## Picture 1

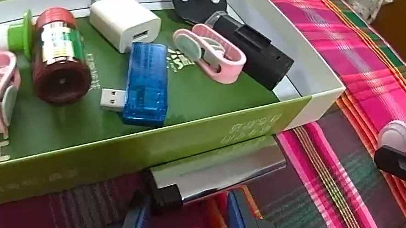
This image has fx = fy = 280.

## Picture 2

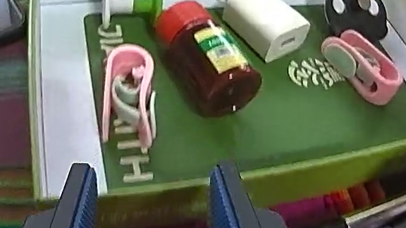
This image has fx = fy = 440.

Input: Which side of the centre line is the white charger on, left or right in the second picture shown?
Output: Right.
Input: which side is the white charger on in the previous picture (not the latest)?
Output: Left.
